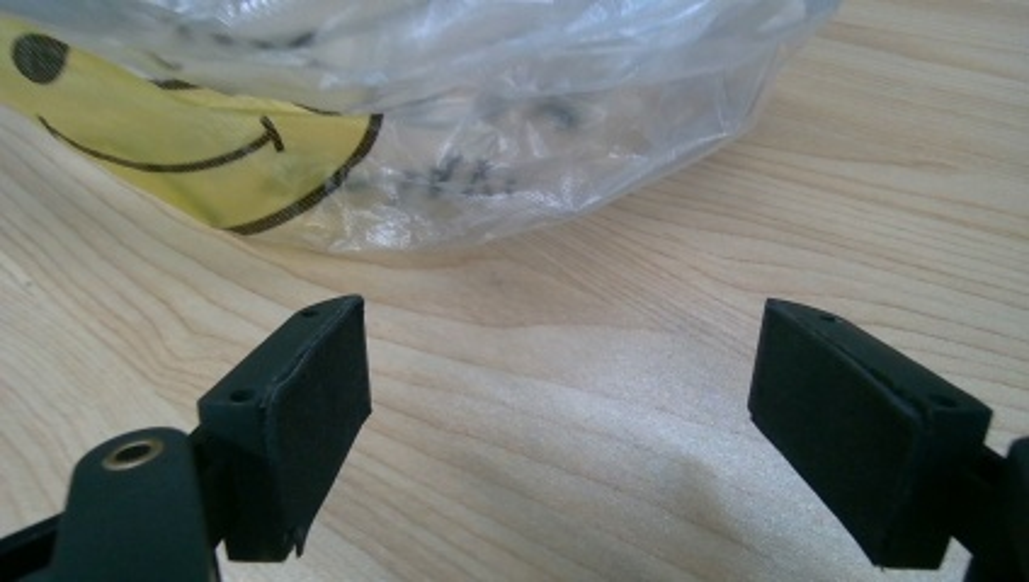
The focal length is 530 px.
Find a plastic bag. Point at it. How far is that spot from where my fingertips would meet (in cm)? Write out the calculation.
Where the fingertips would meet: at (555, 321), depth ≈ 11.2 cm
Plastic bag: at (469, 115), depth ≈ 15.1 cm
Ahead = object depth − fingertip depth = 15.1 − 11.2 = 3.9 cm
Right of the fingertips ≈ -2.1 cm
Down from the fingertips ≈ -5.7 cm
Distance = √(ahead² + right² + down²) = √(3.9² + (-2.1)² + (-5.7)²) = 7.2 cm
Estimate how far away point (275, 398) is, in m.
0.065
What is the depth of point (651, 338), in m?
0.143
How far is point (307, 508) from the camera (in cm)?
7.4
